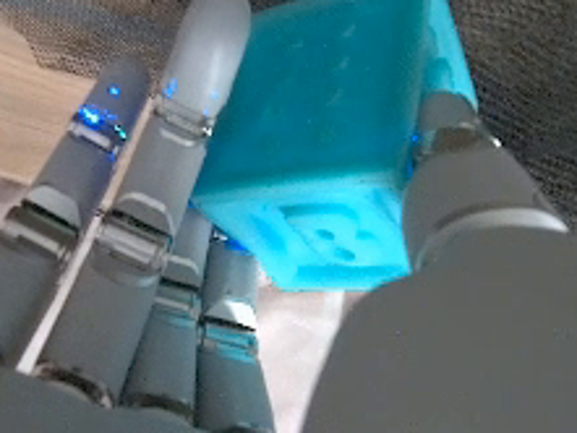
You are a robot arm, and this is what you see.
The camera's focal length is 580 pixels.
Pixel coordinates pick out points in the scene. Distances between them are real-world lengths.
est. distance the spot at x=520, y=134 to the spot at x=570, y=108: 0.9 inches
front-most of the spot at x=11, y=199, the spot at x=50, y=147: the spot at x=50, y=147
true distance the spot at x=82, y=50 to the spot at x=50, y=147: 5.6 inches
